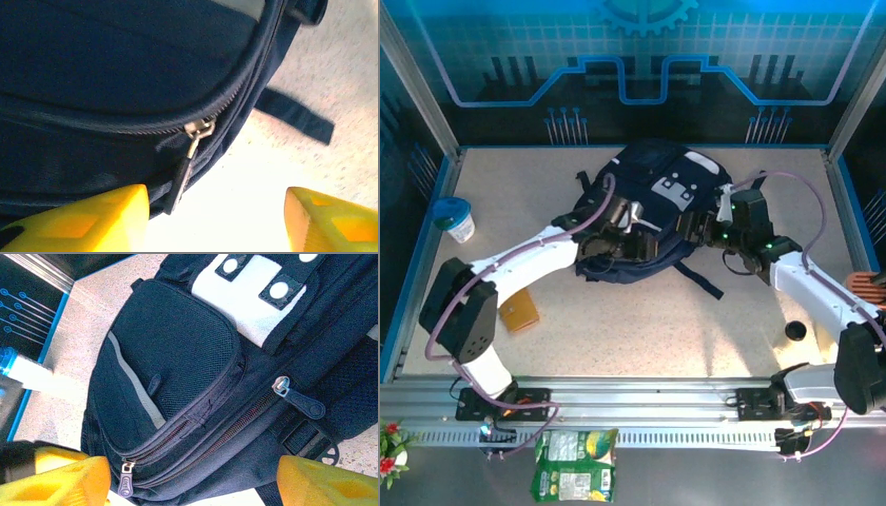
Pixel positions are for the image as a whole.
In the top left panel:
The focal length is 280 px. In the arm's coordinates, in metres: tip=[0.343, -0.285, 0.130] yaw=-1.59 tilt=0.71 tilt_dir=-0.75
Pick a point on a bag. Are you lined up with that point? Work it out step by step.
Bag: pixel (113, 37)
Going straight down, the gripper lands at: (189, 185)
Offset right in the picture ≈ -0.031 m
Offset up in the picture ≈ 0.055 m
Picture right, in the arm's axes = (cos(yaw), sin(yaw)) = (cos(-1.59), sin(-1.59)) = (-0.019, -1.000)
Picture up, in the arm's axes = (-sin(yaw), cos(yaw)) = (1.000, -0.019)
Move = offset right * picture right + offset up * picture up = -0.031 * (-0.019, -1.000) + 0.055 * (1.000, -0.019) = (0.056, 0.030) m
Goal = tip + move = (0.343, -0.285) + (0.056, 0.030) = (0.399, -0.255) m
Distance to move = sqrt(0.056^2 + 0.030^2) = 0.064 m
Lined up (within 0.02 m)? 0.064 >= 0.02, so no
